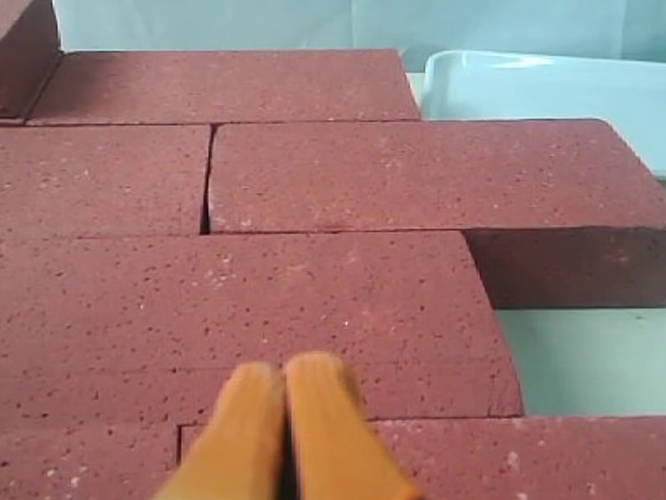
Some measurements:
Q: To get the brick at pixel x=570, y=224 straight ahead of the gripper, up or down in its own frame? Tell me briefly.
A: It's down in the gripper's frame.
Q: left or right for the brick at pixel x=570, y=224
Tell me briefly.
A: Right, that's it.
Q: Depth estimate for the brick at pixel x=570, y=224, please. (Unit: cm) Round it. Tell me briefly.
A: Roughly 41 centimeters from the viewpoint.
